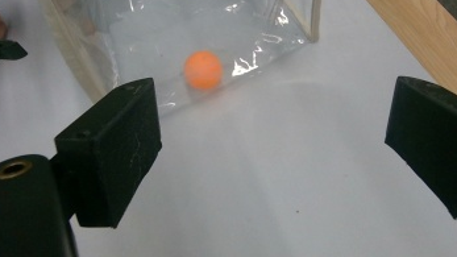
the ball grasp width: 4.2 centimeters
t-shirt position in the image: Not visible
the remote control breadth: Not found
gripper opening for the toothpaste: Not in frame
